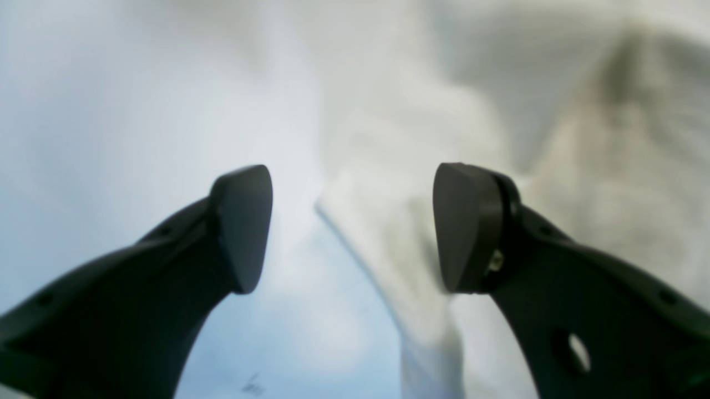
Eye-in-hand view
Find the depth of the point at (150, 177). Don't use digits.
seven inches
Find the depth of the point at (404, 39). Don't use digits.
five inches
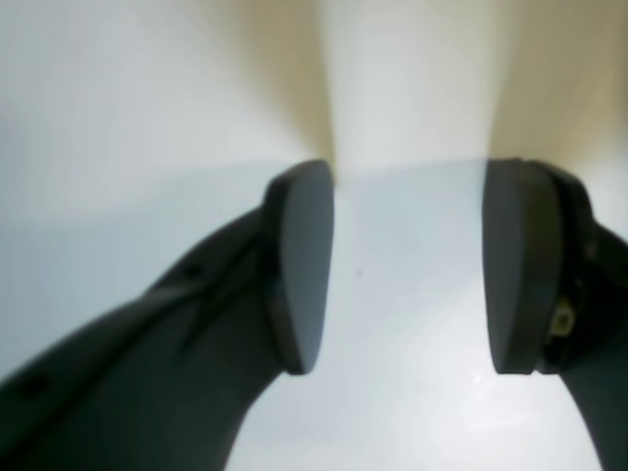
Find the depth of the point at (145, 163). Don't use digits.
six inches
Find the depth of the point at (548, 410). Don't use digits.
five inches
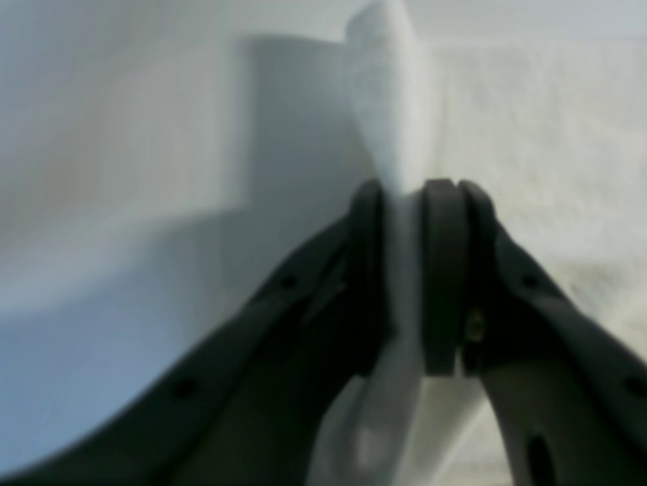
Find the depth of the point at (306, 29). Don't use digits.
five inches
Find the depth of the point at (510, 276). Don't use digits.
three inches
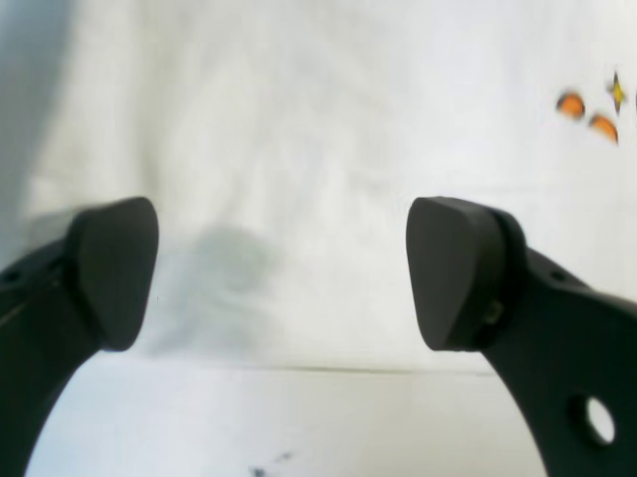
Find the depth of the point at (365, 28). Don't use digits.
seven inches
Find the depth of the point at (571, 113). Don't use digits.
ten inches
